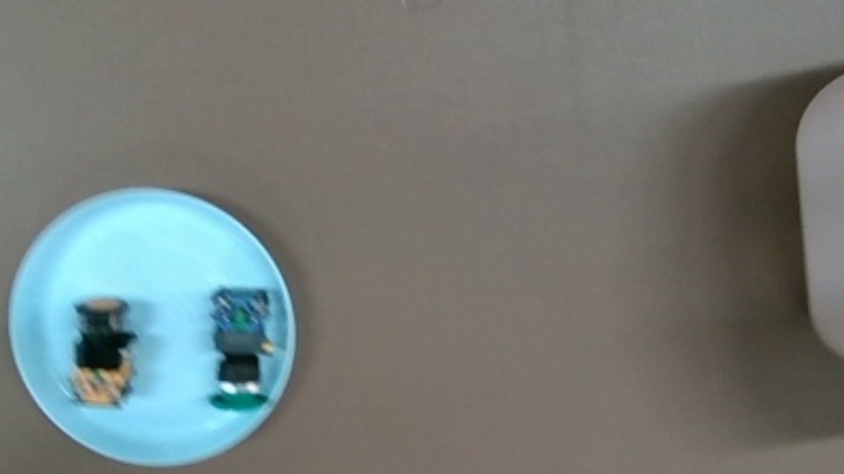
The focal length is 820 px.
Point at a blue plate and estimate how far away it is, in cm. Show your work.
Position in the image: (161, 248)
Opposite edges: (11, 326), (295, 326)
Size in the image = 295 − 11 = 284 px
Real size ≈ 18.6 cm
Depth = focal length × real size ÷ size in the image = 820 × 18.6 ÷ 284 = 53.7 cm
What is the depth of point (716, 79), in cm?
53.0
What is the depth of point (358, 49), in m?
0.522
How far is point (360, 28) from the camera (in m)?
0.520
